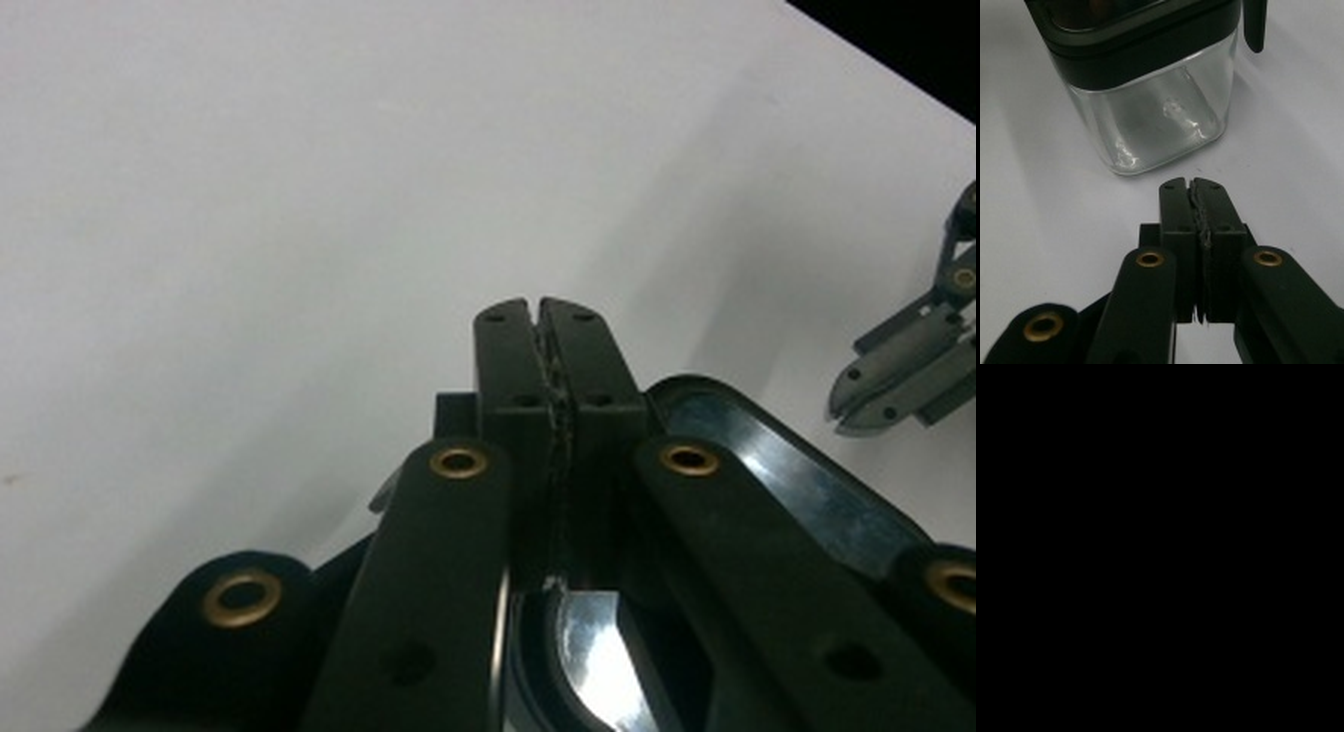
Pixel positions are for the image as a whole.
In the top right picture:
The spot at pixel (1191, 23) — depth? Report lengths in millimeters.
109
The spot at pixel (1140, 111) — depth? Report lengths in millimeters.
135
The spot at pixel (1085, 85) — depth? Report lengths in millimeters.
114
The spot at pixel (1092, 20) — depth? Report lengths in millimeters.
104
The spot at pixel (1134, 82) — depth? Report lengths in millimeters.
119
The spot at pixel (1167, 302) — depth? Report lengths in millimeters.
58
